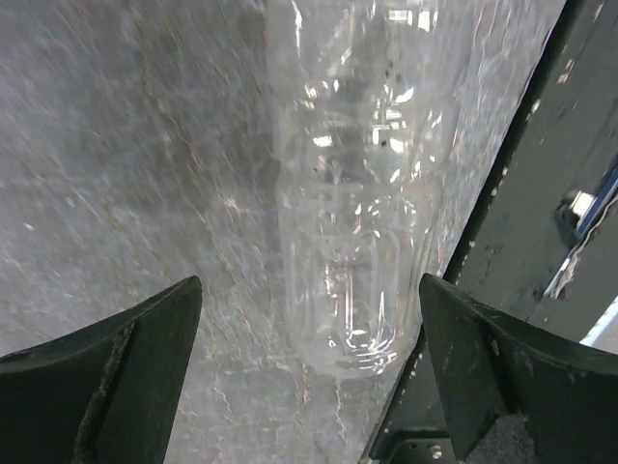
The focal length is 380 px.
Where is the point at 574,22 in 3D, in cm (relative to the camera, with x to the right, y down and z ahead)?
(10.5, -8.6, 15.2)

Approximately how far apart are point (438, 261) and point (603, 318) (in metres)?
0.136

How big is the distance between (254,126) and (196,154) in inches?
1.14

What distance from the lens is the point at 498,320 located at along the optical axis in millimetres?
96

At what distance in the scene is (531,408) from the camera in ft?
0.239

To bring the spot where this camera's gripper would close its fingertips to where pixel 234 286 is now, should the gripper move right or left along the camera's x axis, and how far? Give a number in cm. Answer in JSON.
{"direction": "left", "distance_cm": 4.3}

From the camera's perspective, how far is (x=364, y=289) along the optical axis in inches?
8.51

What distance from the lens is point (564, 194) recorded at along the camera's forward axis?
0.198 m

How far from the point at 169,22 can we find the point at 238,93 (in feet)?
0.113

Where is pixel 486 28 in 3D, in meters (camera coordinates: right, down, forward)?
(0.069, -0.082, 0.151)

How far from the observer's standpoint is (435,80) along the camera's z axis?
160 millimetres

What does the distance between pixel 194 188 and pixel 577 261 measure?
0.219 meters

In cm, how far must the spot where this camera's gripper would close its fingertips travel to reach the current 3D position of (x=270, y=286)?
7.0

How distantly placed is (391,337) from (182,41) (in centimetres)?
19.8

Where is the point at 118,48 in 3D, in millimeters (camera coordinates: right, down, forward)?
(-74, -70, 142)

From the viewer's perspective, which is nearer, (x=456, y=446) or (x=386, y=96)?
(x=456, y=446)

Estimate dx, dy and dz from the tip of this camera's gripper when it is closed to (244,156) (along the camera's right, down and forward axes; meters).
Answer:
(-0.030, -0.053, 0.021)

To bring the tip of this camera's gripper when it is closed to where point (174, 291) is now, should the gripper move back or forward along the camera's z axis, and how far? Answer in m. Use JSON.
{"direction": "back", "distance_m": 0.027}

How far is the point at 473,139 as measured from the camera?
177 millimetres

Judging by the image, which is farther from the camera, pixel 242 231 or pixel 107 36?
pixel 242 231

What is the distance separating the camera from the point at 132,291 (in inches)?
8.12

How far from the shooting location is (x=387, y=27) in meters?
0.147

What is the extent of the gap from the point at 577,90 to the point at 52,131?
22.8cm

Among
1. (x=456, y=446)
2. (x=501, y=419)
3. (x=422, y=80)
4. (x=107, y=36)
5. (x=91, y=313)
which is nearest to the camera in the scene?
(x=501, y=419)

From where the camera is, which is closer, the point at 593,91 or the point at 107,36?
the point at 107,36

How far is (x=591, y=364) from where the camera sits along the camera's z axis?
0.208 ft

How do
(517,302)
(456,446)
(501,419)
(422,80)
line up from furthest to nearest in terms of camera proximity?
(517,302), (422,80), (456,446), (501,419)
